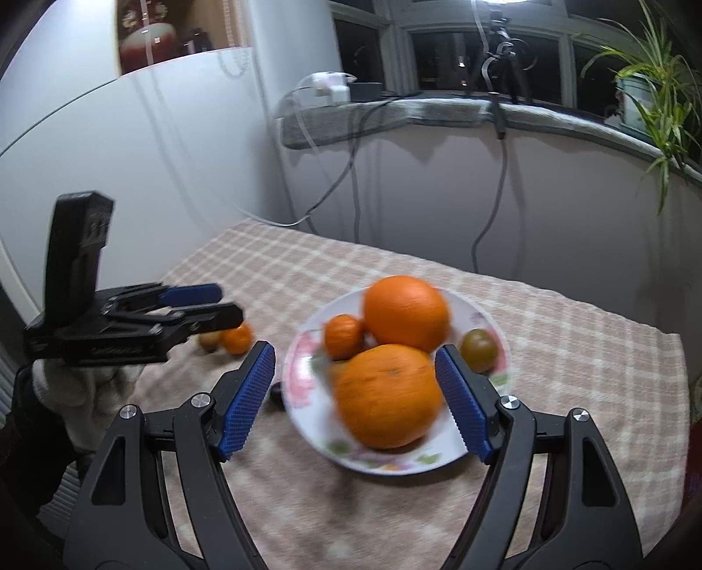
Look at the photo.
Considering the gripper fingers open to 2 cm, is the small orange fruit seen at 345,329 narrow enough to fit between them? Return a boolean.
False
What is the camera-frame offset (left/right, up/down, forward/back) of the small orange fruit seen at 345,329 relative to the plate seen at 308,398? Report lengths in centimeters.
Right: 2.8 cm, up: 5.2 cm, forward: 2.1 cm
